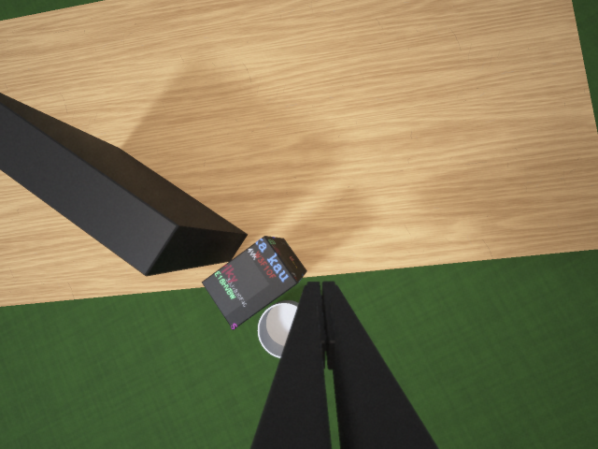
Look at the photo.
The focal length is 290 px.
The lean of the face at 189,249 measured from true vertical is 0 degrees.
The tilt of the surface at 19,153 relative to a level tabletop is 0 degrees.
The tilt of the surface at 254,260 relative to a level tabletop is 0 degrees.
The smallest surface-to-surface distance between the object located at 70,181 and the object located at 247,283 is 1.2 centimetres.
